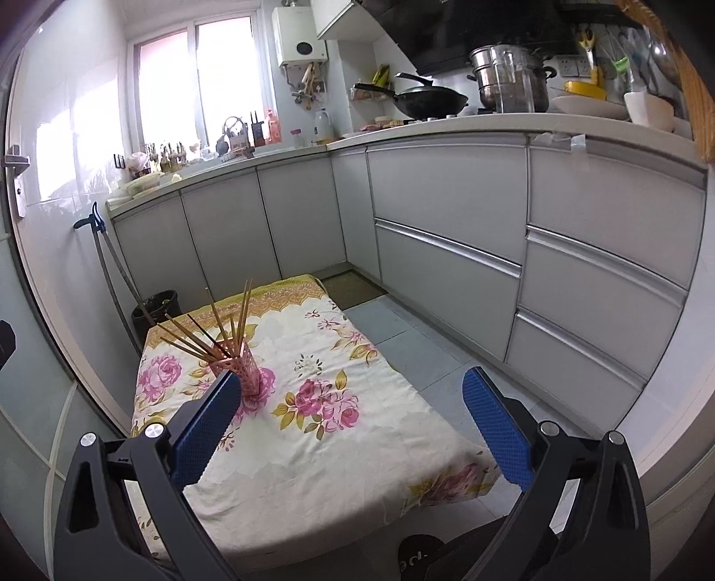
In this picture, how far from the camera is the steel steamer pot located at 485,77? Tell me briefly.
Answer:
Maybe 59.4 cm.
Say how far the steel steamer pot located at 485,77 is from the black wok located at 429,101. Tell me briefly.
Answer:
Close to 30.8 cm.
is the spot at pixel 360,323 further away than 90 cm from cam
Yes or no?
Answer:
yes
